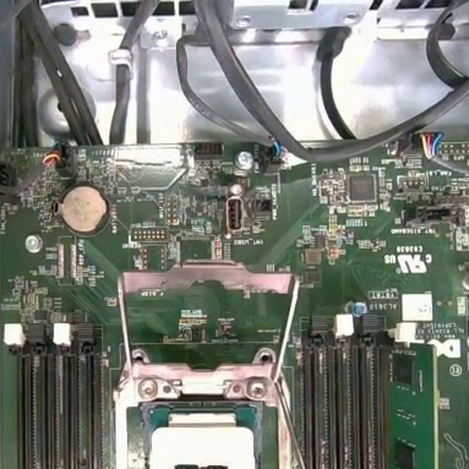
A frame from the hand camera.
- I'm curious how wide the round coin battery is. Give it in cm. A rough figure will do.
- 2cm
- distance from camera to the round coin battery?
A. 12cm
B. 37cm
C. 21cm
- C.
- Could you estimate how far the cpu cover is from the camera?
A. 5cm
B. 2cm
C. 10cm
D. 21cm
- D.
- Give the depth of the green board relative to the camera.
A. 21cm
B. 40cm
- A.
